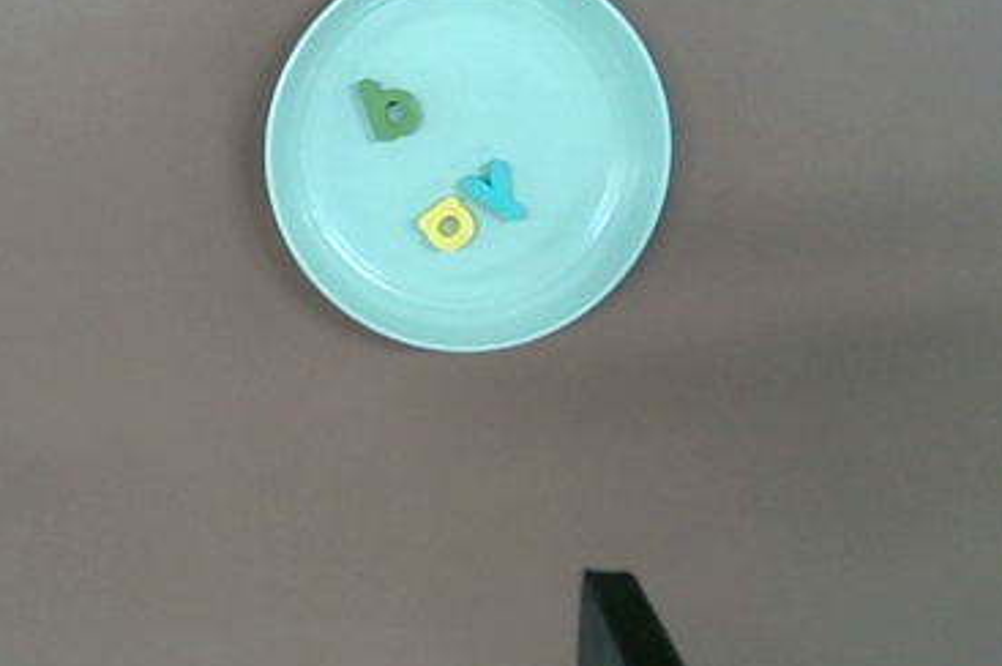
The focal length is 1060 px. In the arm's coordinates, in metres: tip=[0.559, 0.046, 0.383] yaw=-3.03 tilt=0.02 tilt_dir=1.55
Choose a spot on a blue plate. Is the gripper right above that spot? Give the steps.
Blue plate: at (495, 55)
Where the gripper would land: (321, 225)
Error right in the picture ≈ 0.088 m
Error up in the picture ≈ 0.084 m
Picture right, in the arm's axes = (cos(yaw), sin(yaw)) = (cos(-3.03), sin(-3.03)) = (-0.994, -0.111)
Picture up, in the arm's axes = (-sin(yaw), cos(yaw)) = (0.111, -0.994)
Move = error right · picture right + error up · picture up = 0.088 · (-0.994, -0.111) + 0.084 · (0.111, -0.994) = (-0.078, -0.093) m
Target = tip + move = (0.559, 0.046) + (-0.078, -0.093) = (0.481, -0.047) m
Distance to move = √((-0.078)² + (-0.093)²) = 0.121 m
Lined up (within 0.02 m)? 0.121 ≥ 0.02, so no
